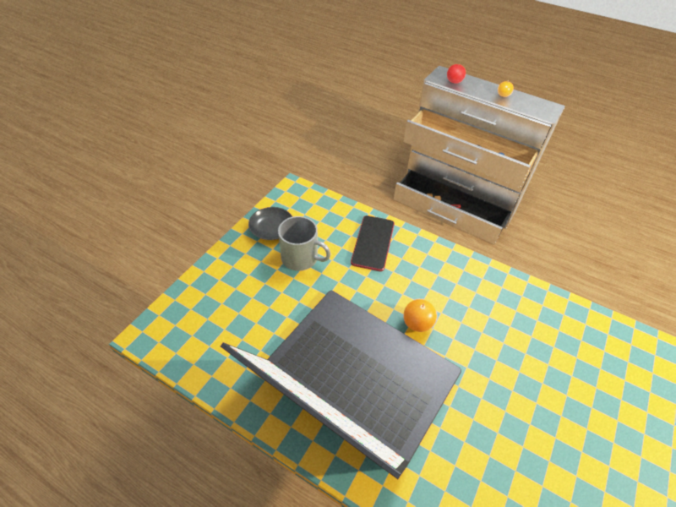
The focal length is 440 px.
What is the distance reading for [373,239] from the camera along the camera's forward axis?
103.1 centimetres

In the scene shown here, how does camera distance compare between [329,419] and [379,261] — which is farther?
[379,261]

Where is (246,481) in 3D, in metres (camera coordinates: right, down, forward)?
(-0.298, 0.740, 1.442)

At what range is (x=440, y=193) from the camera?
232.3 cm

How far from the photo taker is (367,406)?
77.2cm

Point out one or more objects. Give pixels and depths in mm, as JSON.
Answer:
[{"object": "laptop", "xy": [359, 379], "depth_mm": 803}, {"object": "phone", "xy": [373, 243], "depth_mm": 1023}, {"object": "mug", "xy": [300, 252], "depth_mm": 928}, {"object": "bowl", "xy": [268, 222], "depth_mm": 1062}]

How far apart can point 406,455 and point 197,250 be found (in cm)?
158.3

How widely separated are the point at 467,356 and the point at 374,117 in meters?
2.236

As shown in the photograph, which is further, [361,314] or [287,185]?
[287,185]

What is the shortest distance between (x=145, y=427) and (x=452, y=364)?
1201mm

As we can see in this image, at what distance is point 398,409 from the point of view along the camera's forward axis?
77.1 cm

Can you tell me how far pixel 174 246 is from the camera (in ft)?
6.814

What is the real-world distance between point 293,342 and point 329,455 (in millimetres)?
213

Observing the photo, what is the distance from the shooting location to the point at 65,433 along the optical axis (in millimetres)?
1520

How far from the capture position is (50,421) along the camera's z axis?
154.6 centimetres

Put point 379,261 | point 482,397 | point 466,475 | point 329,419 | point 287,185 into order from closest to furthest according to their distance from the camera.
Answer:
point 329,419, point 466,475, point 482,397, point 379,261, point 287,185

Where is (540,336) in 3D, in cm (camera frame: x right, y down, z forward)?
(40.4, 16.6, 88.7)

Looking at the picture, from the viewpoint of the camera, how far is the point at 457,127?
6.624 ft
